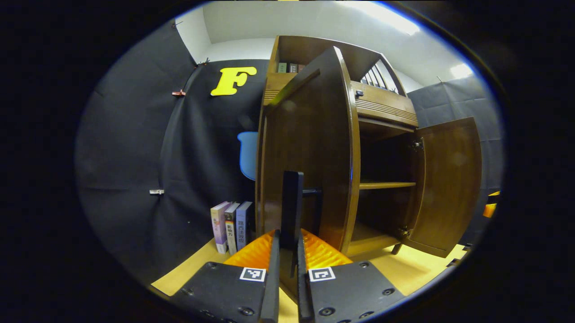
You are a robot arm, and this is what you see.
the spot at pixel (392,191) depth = 53 cm.
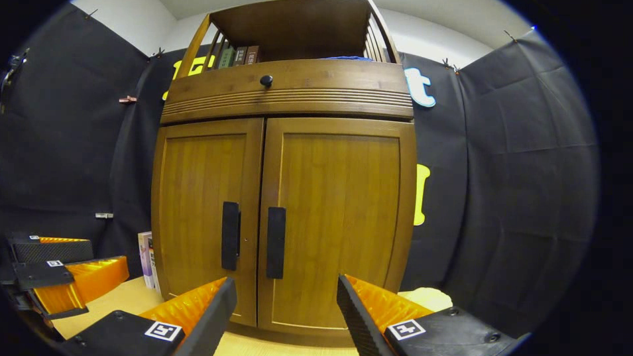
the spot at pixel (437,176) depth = 93 cm.
